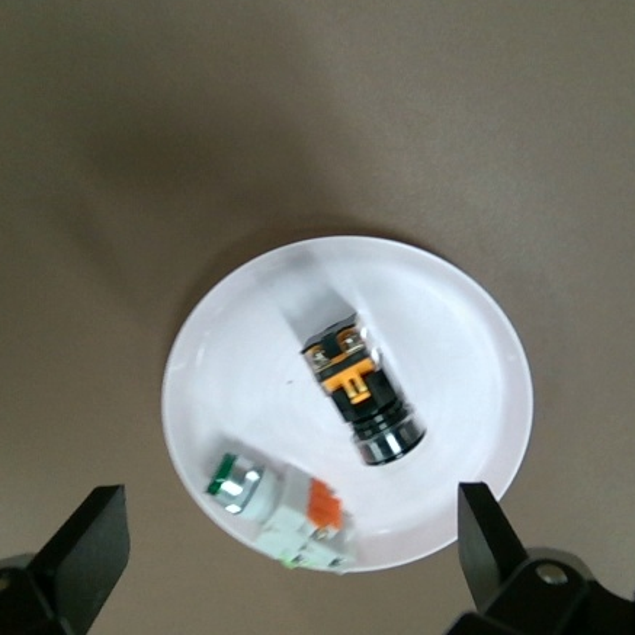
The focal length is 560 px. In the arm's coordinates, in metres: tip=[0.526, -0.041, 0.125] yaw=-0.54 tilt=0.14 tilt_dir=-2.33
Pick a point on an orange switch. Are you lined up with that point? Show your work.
Orange switch: at (362, 388)
Going straight down, the gripper lands at: (309, 361)
Error right in the image ≈ 0.025 m
Error up in the image ≈ -0.010 m
Image right, in the arm's axes = (cos(yaw), sin(yaw)) = (cos(-0.54), sin(-0.54)) = (0.858, -0.514)
Image up, in the arm's axes = (-sin(yaw), cos(yaw)) = (0.514, 0.858)
Move = error right · image right + error up · image up = 0.025 · (0.858, -0.514) + (-0.010) · (0.514, 0.858) = (0.016, -0.021) m
Target = tip + move = (0.526, -0.041) + (0.016, -0.021) = (0.542, -0.062) m
Distance to move = √(0.016² + (-0.021)²) = 0.026 m
Lined up (within 0.02 m)? 0.026 ≥ 0.02, so no
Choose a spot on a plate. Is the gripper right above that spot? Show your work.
Plate: at (477, 323)
Going straight down, the gripper lands at: (309, 361)
Error right in the image ≈ 0.082 m
Error up in the image ≈ 0.011 m
Image right, in the arm's axes = (cos(yaw), sin(yaw)) = (cos(-0.54), sin(-0.54)) = (0.858, -0.514)
Image up, in the arm's axes = (-sin(yaw), cos(yaw)) = (0.514, 0.858)
Move = error right · image right + error up · image up = 0.082 · (0.858, -0.514) + 0.011 · (0.514, 0.858) = (0.076, -0.033) m
Target = tip + move = (0.526, -0.041) + (0.076, -0.033) = (0.602, -0.074) m
Distance to move = √(0.076² + (-0.033)²) = 0.083 m
Lined up (within 0.02 m)? 0.083 ≥ 0.02, so no
